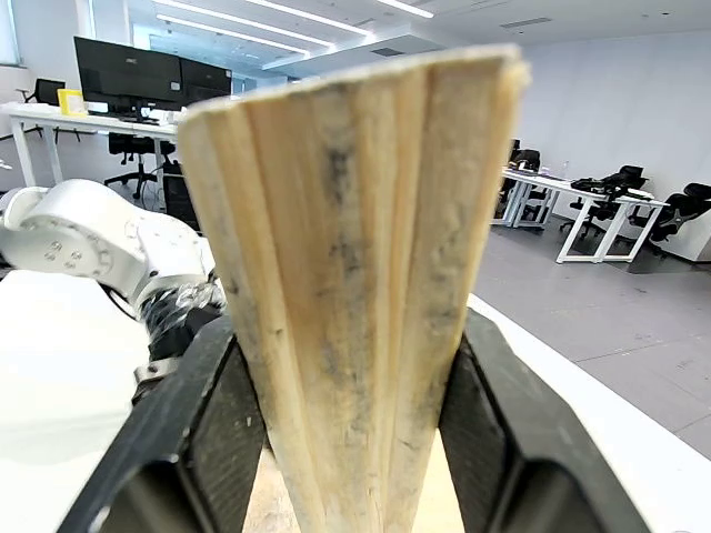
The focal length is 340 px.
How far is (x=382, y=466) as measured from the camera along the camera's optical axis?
3.44 inches

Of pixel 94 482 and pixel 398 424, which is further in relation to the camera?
pixel 398 424

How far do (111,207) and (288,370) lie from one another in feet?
0.859

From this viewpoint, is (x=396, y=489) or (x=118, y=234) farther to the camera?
(x=118, y=234)

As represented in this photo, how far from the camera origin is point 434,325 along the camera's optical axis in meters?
0.064

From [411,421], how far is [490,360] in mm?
26

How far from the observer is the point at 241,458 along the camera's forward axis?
6.7cm

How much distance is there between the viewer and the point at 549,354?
46.5cm

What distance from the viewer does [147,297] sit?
24.7 cm

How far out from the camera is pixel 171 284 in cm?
24.8

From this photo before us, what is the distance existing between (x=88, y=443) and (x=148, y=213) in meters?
0.190

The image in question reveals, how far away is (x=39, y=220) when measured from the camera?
23.1cm

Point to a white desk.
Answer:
(68, 119)

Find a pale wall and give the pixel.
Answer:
[600, 100]

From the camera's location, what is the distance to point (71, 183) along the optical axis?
254 millimetres

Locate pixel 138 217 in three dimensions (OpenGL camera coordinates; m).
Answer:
(-0.167, 0.056, -0.267)

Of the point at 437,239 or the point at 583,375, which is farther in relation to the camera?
the point at 583,375

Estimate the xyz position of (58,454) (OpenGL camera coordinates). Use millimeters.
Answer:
(-224, -127, -255)

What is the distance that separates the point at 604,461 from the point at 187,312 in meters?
0.228
